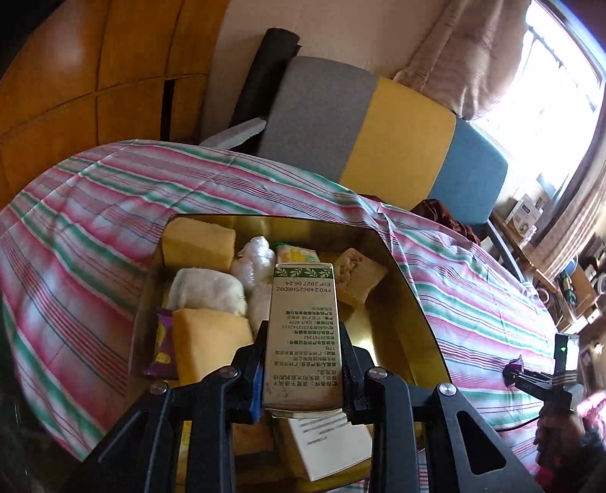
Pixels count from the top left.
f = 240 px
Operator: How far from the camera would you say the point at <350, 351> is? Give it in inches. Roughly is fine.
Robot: The point at <350, 351> sits about 3 inches away.
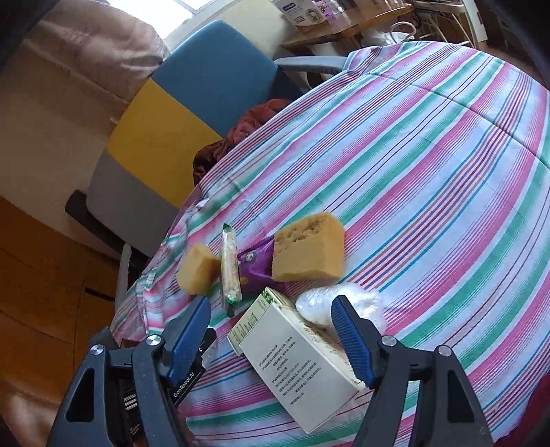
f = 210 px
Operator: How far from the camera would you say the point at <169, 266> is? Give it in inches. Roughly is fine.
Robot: The point at <169, 266> sits about 16 inches away.
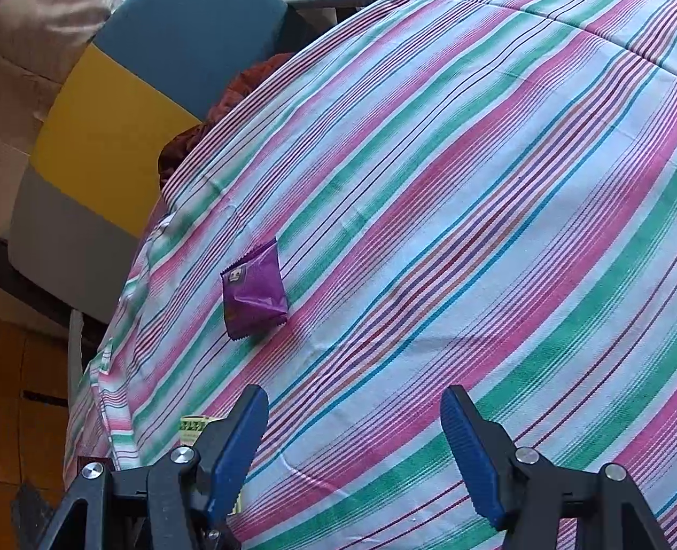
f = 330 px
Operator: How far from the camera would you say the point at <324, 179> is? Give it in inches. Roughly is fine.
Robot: The point at <324, 179> sits about 10 inches away.
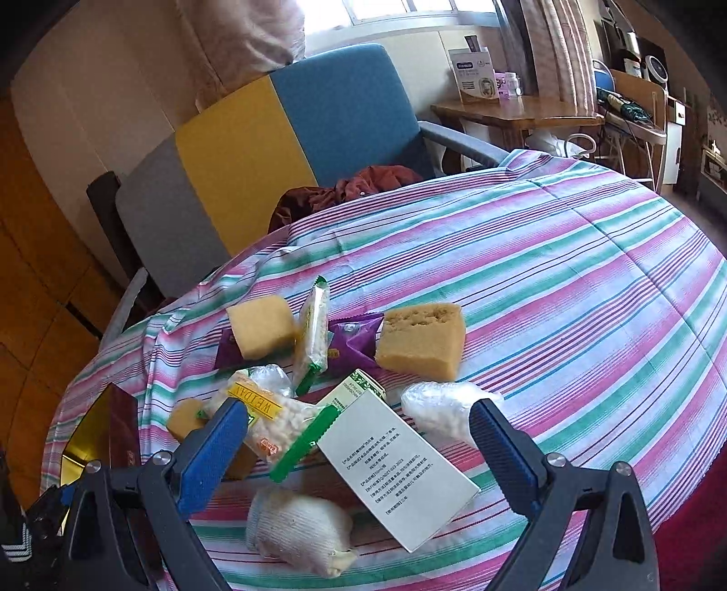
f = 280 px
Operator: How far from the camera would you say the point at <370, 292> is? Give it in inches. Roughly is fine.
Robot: The point at <370, 292> sits about 12 inches away.
